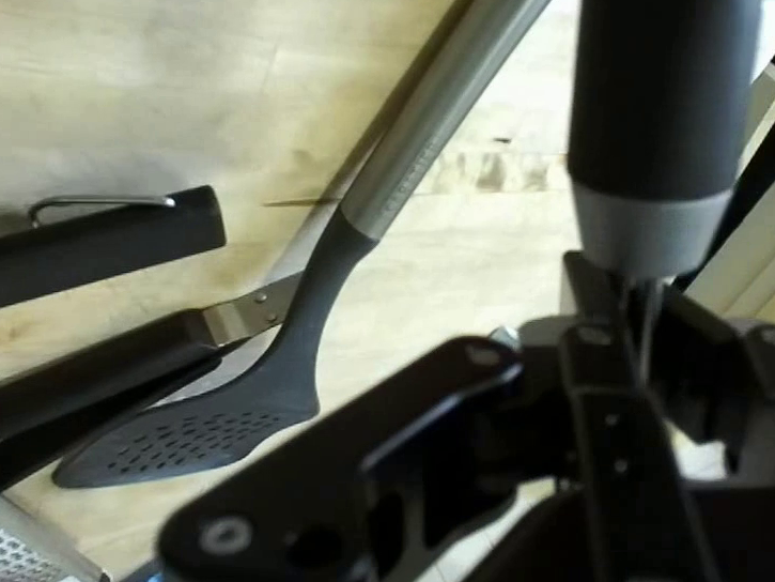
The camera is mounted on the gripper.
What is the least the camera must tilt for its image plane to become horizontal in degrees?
60
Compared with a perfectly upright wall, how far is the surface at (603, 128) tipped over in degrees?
11
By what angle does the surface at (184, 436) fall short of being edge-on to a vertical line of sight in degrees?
81
